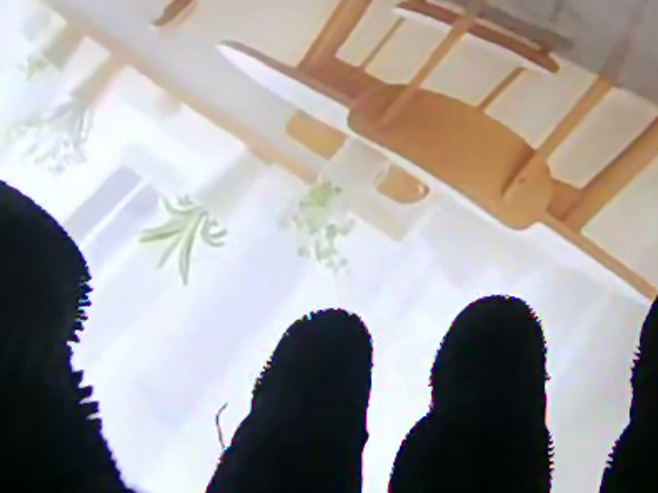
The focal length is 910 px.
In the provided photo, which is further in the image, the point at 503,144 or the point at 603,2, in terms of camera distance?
the point at 503,144

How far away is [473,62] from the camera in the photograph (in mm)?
635

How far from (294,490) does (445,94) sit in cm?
54.7

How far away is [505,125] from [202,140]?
24.3 cm

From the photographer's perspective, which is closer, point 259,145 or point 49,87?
point 259,145

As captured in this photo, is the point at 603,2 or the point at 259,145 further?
the point at 259,145

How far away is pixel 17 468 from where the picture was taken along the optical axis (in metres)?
0.070

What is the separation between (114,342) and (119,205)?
0.384 feet

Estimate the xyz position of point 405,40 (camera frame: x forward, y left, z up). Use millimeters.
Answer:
(673, -59, 154)

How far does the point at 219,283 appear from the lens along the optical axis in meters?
0.637

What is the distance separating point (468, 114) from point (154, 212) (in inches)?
9.71

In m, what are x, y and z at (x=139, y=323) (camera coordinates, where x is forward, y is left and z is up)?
(0.650, 0.126, -0.052)

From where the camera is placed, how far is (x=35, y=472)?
0.070 meters

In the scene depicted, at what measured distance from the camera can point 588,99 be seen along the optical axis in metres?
0.582

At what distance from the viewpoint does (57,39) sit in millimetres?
826

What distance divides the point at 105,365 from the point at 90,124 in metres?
0.227

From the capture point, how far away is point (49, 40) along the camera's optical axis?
82.7cm

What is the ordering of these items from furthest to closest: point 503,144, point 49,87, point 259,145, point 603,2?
point 49,87
point 259,145
point 503,144
point 603,2

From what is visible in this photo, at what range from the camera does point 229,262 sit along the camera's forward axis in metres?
0.641

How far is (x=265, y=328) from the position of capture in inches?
23.66

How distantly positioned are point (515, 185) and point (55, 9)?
47.8cm

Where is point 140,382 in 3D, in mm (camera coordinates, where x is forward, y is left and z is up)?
(628, 120, -88)

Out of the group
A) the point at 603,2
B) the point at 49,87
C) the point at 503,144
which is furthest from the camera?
the point at 49,87
